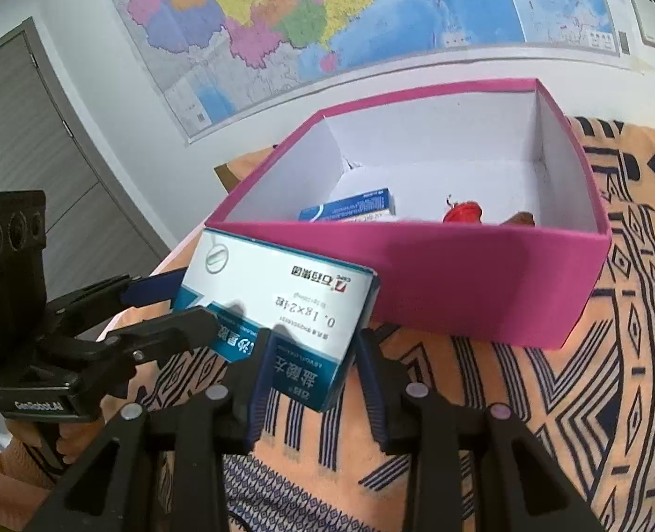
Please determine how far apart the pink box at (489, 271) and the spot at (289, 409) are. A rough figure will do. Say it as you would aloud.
one hundred sixty-nine millimetres
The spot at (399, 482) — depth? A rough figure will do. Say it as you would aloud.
one hundred thirty-two millimetres
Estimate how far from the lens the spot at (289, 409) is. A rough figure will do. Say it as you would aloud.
one hundred ninety-nine millimetres
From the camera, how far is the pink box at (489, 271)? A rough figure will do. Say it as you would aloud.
one hundred twenty-eight millimetres
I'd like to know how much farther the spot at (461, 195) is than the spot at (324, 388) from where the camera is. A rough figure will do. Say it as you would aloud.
one hundred sixty-nine millimetres
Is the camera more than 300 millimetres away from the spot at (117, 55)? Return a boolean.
true
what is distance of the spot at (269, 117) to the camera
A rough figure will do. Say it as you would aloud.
four hundred eighty-six millimetres
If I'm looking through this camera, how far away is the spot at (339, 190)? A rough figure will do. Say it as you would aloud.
three hundred ninety-two millimetres
